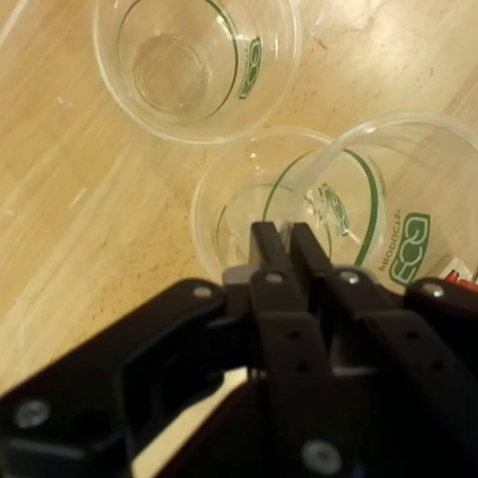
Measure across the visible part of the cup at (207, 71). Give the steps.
Real size ≈ 13.2 cm
Opposite edges: (101, 71), (295, 71)
Size in pixels = 295 - 101 = 194 px
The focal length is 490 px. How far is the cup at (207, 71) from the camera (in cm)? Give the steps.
Depth = focal length * real size / size in pixels = 490 * 13.2 / 194 = 33.3 cm
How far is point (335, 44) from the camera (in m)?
0.340
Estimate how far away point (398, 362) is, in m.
0.088
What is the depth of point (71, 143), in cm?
31.9
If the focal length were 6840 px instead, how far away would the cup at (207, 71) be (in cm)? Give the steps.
Depth = focal length * real size / size in pixels = 6840 * 13.2 / 194 = 465.4 cm
